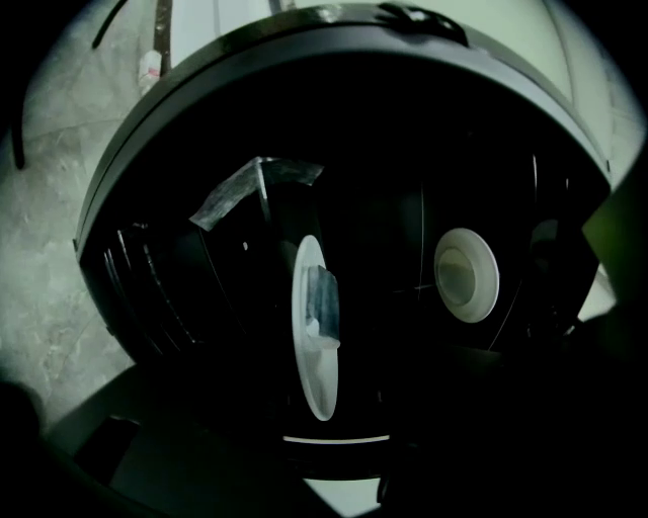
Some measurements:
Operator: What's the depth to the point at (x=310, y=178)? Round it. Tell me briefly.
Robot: The depth at the point at (x=310, y=178) is 11 cm.
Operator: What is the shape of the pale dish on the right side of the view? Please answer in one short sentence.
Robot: The dish is round.
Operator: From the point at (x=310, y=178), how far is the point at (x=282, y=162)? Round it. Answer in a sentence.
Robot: In the real scene, the point at (x=310, y=178) and the point at (x=282, y=162) are separated by 3 cm, point to point.
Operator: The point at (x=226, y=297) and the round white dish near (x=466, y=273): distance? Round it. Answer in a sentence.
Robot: The segment joining the point at (x=226, y=297) and the round white dish near (x=466, y=273) has a length of 41 cm.
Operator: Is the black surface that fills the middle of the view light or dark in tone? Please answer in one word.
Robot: Dark
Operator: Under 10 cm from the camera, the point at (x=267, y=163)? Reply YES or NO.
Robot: YES
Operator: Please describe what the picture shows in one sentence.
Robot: The picture shows a wide-angle view of a glossy black surface with a rounded edge, on which there are two pale dishes, one of them holding a small bluish-grey item, with a grey marbled floor visible beyond.
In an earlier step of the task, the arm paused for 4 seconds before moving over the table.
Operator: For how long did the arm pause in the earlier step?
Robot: 4 seconds
